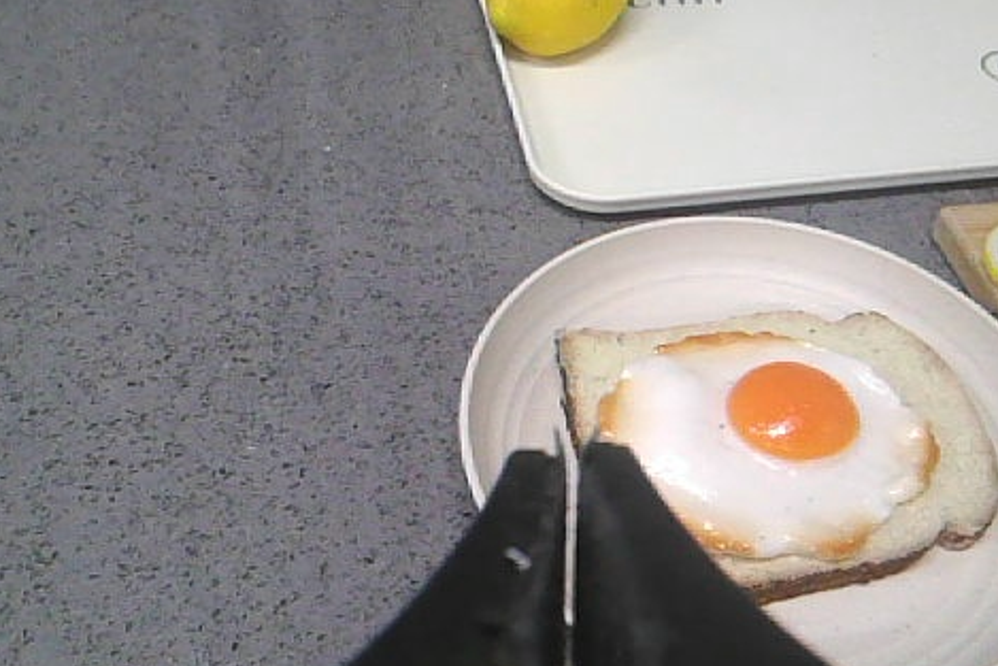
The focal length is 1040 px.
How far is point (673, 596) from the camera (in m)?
0.08
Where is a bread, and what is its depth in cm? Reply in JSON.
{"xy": [956, 505], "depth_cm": 32.3}
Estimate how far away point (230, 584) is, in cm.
30.9
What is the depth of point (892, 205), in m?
0.46
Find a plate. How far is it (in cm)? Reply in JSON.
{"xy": [933, 633], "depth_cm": 30.4}
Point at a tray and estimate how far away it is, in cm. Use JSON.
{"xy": [809, 54], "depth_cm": 55.1}
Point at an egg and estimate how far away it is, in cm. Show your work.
Location: (782, 447)
Edges: (678, 341), (866, 537)
Size in the image = √((866 - 678)² + (537 - 341)²) = 272 px
Actual size ≈ 8.8 cm
Depth = focal length · actual size / size in the image = 1040 · 8.8 / 272 = 33.6 cm
